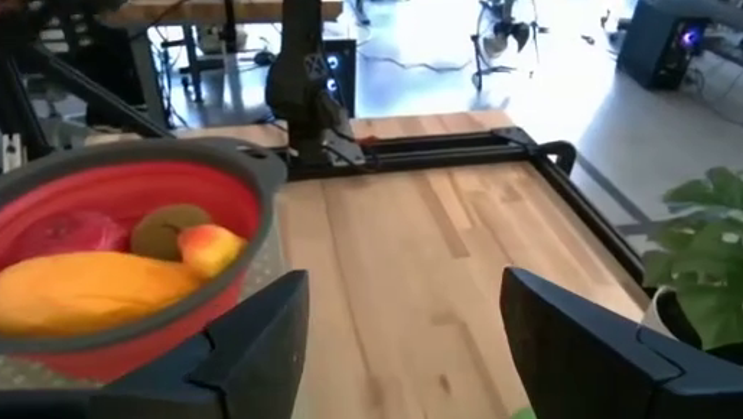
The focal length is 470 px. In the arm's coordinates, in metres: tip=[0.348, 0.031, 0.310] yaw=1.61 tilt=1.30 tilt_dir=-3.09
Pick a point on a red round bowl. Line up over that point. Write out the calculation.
Red round bowl: at (119, 179)
Spot straight below the gripper: below the picture
Gap right in the picture ≈ -0.211 m
Gap up in the picture ≈ 0.231 m
Picture right, in the arm's axes = (cos(yaw), sin(yaw)) = (cos(1.61), sin(1.61)) = (-0.039, 0.999)
Picture up, in the arm's axes = (-sin(yaw), cos(yaw)) = (-0.999, -0.039)
Move = gap right × picture right + gap up × picture up = -0.211 × (-0.039, 0.999) + 0.231 × (-0.999, -0.039) = (-0.223, -0.220) m
Goal = tip + move = (0.348, 0.031) + (-0.223, -0.220) = (0.125, -0.189) m
Distance to move = √((-0.223)² + (-0.220)²) = 0.313 m
Lined up before the move (within 0.02 m)? 0.313 ≥ 0.02, so no
